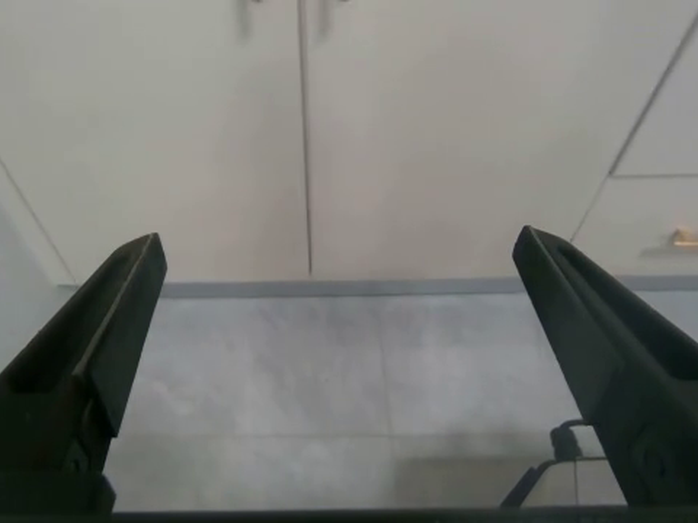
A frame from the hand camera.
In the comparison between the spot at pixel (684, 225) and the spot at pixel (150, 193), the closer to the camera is the spot at pixel (150, 193).
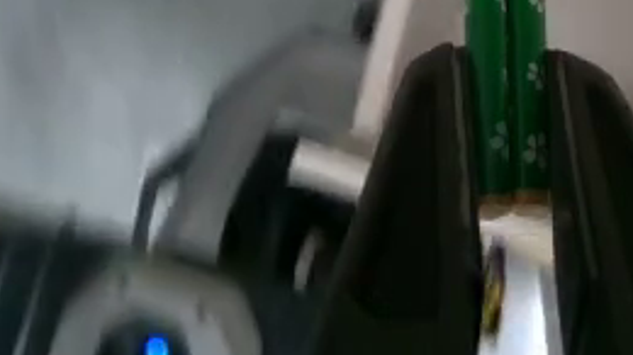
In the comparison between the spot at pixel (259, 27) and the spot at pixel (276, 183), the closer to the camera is the spot at pixel (276, 183).
